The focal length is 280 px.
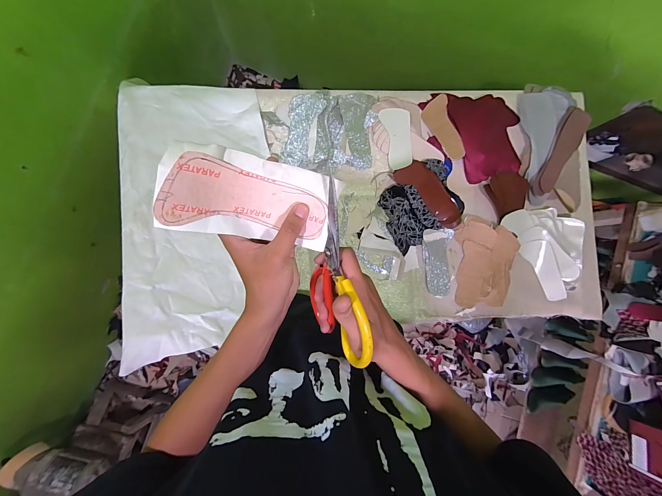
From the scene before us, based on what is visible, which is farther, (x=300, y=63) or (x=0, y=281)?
(x=300, y=63)

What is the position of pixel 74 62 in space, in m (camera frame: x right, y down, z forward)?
(-0.636, -0.459, 0.699)

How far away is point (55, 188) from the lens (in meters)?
0.772

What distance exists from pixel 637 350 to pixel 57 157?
1.710 m

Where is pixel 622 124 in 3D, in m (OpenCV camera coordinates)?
(1.181, -0.500, 1.144)

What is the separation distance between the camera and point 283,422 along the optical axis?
26.8cm

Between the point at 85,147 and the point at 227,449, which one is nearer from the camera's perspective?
the point at 227,449

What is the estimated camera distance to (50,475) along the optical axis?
0.812 m

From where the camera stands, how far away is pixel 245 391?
0.315 meters

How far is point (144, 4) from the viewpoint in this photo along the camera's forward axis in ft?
2.686

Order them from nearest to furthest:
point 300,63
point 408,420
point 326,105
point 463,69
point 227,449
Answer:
point 227,449, point 408,420, point 326,105, point 463,69, point 300,63

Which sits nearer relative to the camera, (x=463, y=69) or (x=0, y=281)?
(x=0, y=281)

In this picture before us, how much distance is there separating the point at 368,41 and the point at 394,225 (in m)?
0.839

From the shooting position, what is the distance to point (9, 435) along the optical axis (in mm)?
900

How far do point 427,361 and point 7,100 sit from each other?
5.626 ft

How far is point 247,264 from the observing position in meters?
0.291

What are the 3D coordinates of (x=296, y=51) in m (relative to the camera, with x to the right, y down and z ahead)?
(-0.153, -0.883, 1.270)

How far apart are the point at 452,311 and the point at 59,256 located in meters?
1.142

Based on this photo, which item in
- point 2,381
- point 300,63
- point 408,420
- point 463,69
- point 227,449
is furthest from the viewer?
point 300,63

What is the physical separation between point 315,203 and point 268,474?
0.766 ft

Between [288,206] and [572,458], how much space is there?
3.965ft

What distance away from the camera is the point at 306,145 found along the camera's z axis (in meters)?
0.691

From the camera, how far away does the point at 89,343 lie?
111.8 cm
